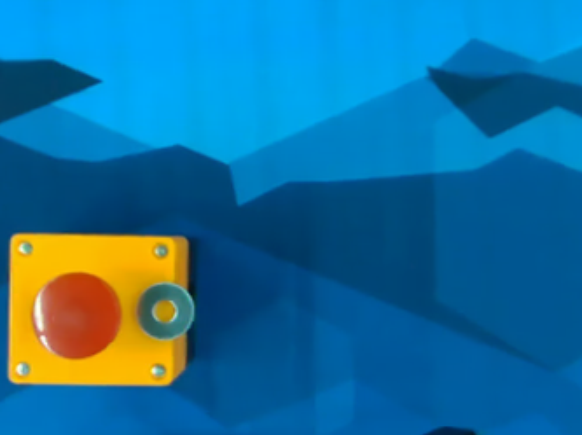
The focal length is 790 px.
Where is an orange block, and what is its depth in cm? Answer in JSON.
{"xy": [102, 301], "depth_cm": 36.4}
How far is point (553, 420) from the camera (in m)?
0.448
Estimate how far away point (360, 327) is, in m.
0.447
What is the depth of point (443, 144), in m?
0.446
